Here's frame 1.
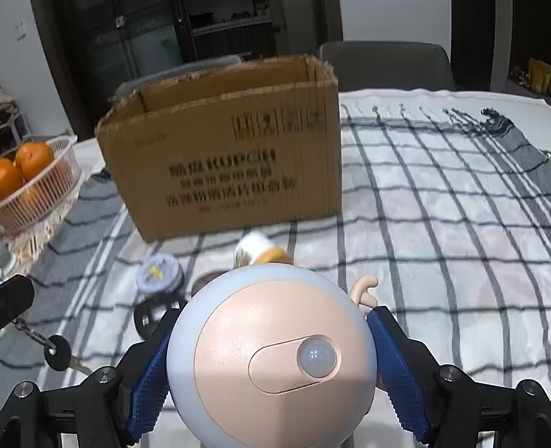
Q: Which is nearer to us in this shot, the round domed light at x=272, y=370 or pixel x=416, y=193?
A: round domed light at x=272, y=370
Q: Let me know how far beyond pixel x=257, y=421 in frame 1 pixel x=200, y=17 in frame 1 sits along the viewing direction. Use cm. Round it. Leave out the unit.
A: 283
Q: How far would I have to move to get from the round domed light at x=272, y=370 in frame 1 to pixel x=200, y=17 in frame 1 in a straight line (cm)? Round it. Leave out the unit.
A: 382
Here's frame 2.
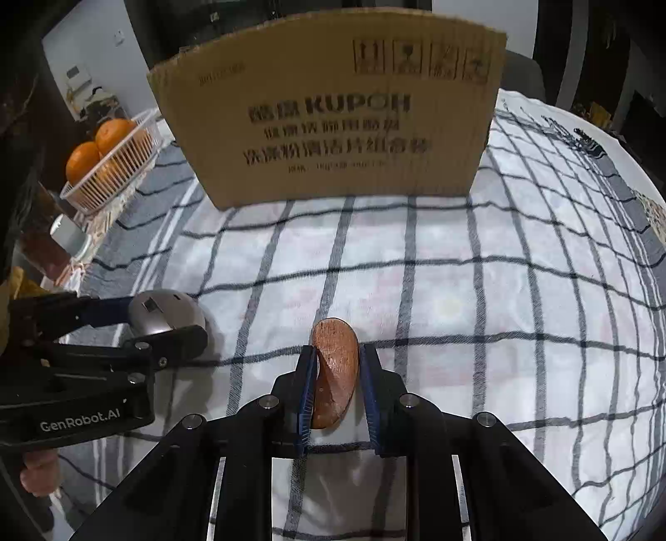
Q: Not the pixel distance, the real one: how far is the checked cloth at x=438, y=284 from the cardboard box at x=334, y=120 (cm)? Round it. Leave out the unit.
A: 13
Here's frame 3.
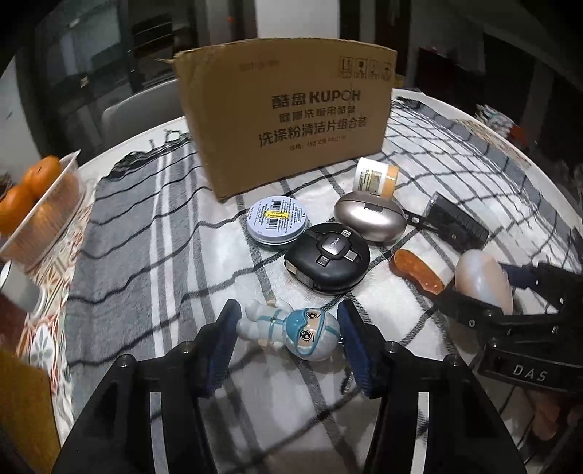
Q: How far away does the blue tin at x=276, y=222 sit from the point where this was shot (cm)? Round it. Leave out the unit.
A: 17
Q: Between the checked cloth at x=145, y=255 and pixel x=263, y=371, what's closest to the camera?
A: pixel x=263, y=371
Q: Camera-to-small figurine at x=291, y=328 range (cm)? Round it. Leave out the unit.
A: 10
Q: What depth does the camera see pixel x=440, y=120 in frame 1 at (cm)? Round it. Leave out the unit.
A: 50
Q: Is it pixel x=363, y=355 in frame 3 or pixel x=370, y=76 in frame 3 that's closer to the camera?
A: pixel x=363, y=355 in frame 3
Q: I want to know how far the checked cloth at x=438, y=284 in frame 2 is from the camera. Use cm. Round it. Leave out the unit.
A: 16
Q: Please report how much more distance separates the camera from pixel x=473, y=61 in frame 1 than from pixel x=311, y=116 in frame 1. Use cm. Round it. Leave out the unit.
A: 195
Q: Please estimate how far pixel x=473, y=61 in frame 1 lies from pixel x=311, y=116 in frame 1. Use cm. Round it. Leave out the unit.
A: 309
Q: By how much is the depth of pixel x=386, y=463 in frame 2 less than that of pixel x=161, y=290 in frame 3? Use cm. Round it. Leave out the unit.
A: 4
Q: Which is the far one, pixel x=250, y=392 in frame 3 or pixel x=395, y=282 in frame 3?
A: pixel x=395, y=282 in frame 3
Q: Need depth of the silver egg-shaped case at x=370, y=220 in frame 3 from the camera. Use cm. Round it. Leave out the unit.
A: 16
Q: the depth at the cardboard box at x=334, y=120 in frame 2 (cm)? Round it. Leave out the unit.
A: 14
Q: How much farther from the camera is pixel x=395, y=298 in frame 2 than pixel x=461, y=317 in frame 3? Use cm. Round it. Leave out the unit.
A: 6
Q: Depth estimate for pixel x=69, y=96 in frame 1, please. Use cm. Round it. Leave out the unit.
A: 137
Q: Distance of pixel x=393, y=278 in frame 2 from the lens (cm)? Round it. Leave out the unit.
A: 17
